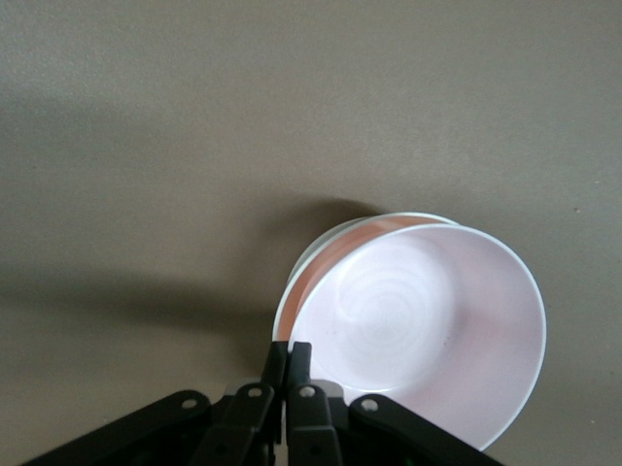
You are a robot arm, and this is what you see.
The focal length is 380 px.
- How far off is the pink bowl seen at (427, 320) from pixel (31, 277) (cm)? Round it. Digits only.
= 20
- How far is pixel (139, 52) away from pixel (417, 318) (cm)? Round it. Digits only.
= 19
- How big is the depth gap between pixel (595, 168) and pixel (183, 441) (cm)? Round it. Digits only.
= 12
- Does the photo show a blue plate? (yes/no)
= No.
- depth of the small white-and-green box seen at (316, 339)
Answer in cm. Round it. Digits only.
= Not in view.
